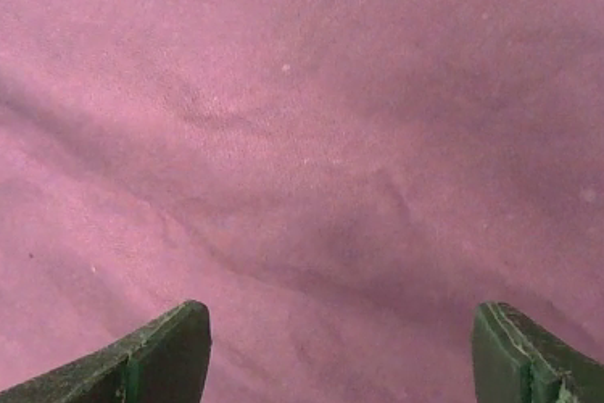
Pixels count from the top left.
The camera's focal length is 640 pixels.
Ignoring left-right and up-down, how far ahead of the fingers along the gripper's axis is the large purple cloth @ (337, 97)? 73 mm
